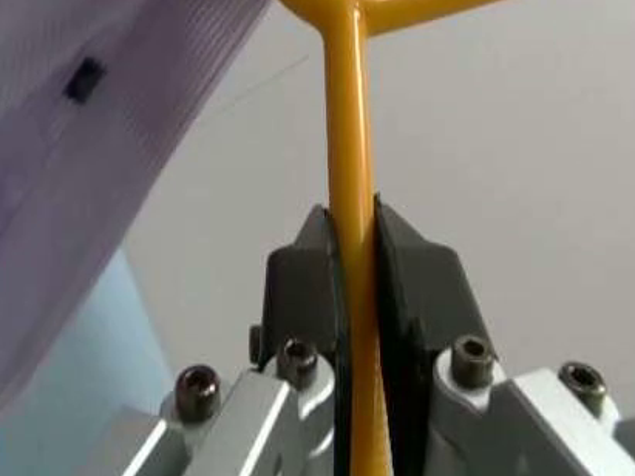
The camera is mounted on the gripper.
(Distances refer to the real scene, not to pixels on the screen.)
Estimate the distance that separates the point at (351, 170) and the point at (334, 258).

Close to 2.1 centimetres.

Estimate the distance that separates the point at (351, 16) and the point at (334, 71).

Close to 1.2 centimetres.

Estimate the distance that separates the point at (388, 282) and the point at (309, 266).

Close to 1.8 centimetres.

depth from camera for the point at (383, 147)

Looks like 53.8 centimetres.

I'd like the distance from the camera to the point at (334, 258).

Close to 11.5 centimetres.

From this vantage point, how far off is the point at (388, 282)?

11.2 centimetres.

